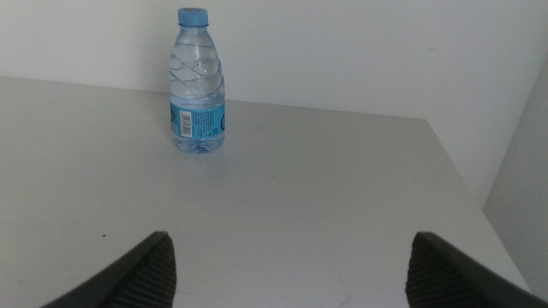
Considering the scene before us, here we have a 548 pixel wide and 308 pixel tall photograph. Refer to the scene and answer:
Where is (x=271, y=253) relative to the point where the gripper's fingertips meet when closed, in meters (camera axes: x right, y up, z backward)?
(-0.005, -0.055, -0.226)

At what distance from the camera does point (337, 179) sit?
466mm

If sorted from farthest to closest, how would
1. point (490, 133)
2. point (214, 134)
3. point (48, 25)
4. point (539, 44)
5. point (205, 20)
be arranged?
1. point (490, 133)
2. point (48, 25)
3. point (539, 44)
4. point (214, 134)
5. point (205, 20)

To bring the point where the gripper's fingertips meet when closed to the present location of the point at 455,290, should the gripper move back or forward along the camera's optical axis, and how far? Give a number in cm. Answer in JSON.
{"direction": "back", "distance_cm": 2.8}

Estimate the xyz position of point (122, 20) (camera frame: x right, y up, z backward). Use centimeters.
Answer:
(-22.6, 20.9, -60.1)

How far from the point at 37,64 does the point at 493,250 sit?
70.5 cm

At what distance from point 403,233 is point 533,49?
403 mm

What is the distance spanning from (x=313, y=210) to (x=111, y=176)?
0.747ft

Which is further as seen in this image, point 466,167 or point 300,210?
point 466,167

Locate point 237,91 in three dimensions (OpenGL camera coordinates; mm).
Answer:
(-51, 109, -647)

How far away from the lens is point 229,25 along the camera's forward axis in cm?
59.1

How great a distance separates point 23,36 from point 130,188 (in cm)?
39.5

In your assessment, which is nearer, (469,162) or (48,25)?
(48,25)

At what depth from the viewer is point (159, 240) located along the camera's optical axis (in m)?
0.11

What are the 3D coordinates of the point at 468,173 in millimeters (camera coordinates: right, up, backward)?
(361, -31, -701)

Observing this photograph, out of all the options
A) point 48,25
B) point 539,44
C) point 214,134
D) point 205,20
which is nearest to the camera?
point 205,20

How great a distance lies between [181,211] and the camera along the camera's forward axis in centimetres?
38.8

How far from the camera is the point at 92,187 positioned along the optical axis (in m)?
0.41

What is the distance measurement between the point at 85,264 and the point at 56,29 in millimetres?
454

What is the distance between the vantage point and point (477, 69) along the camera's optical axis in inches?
23.68

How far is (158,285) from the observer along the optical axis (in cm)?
10.3

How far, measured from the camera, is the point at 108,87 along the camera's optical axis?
2.182ft

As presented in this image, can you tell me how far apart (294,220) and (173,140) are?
0.726 feet

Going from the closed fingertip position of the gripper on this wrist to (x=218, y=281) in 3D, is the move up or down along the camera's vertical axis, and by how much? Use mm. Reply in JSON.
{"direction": "down", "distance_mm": 69}

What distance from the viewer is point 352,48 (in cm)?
59.8

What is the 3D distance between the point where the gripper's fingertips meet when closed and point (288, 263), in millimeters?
225

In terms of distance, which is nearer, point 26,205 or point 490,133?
point 26,205
